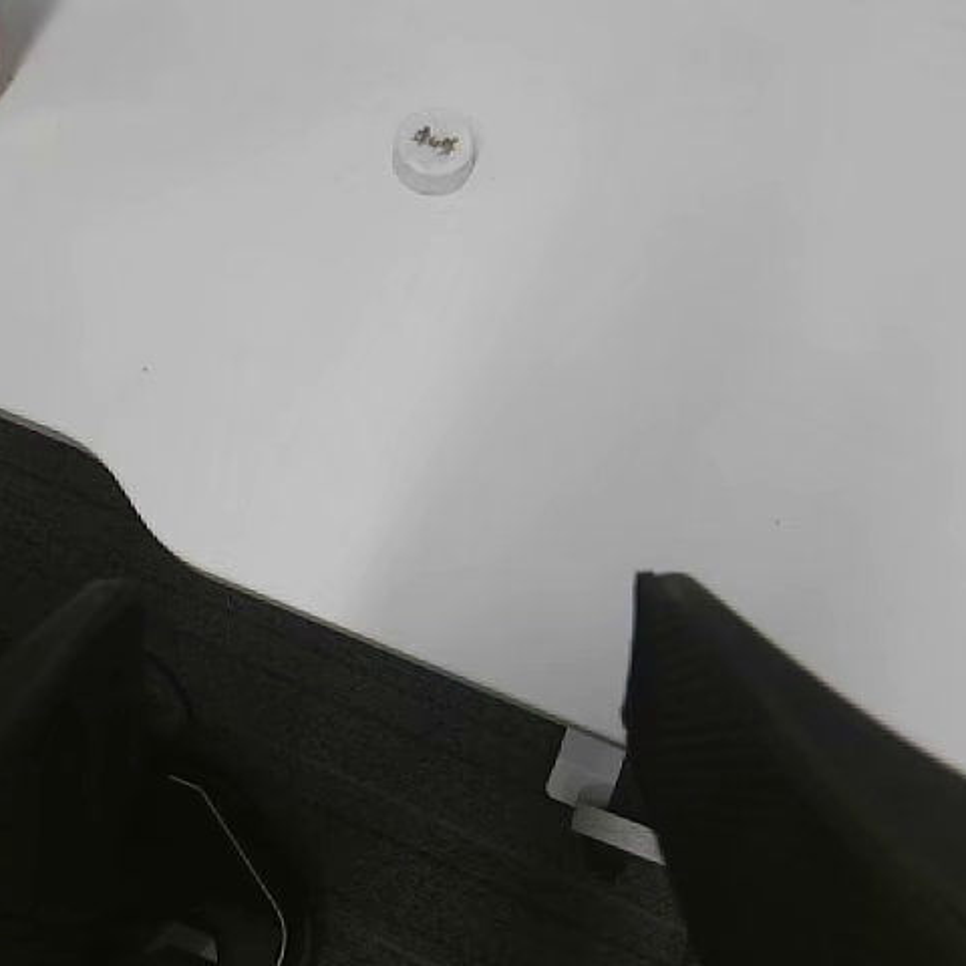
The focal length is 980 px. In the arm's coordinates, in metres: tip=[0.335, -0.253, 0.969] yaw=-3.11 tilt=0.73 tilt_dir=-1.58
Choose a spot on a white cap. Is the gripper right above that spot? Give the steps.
White cap: at (435, 139)
Spot straight below the gripper: (342, 741)
Offset right in the picture ≈ 0.027 m
Offset up in the picture ≈ 0.196 m
Picture right, in the arm's axes = (cos(yaw), sin(yaw)) = (cos(-3.11), sin(-3.11)) = (-1.000, -0.032)
Picture up, in the arm's axes = (-sin(yaw), cos(yaw)) = (0.032, -1.000)
Move = offset right · picture right + offset up · picture up = 0.027 · (-1.000, -0.032) + 0.196 · (0.032, -1.000) = (-0.021, -0.197) m
Goal = tip + move = (0.335, -0.253) + (-0.021, -0.197) = (0.314, -0.450) m
Distance to move = √((-0.021)² + (-0.197)²) = 0.198 m
Lined up (within 0.02 m)? 0.198 ≥ 0.02, so no
